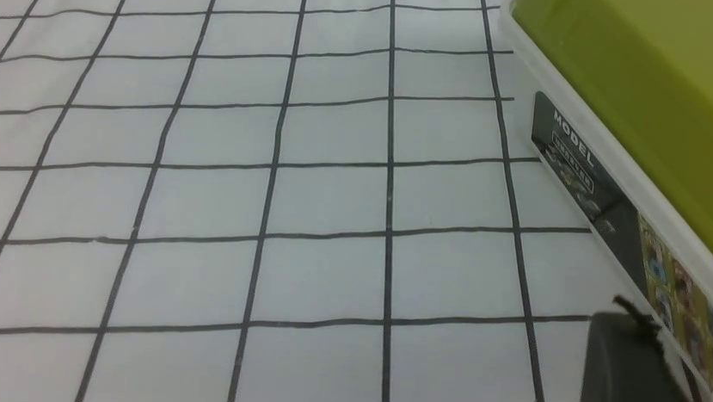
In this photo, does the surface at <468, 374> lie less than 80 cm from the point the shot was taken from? yes
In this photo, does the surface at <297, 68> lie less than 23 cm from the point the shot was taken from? no
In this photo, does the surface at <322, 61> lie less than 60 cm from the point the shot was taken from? yes
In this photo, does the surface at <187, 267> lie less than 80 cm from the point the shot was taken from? yes
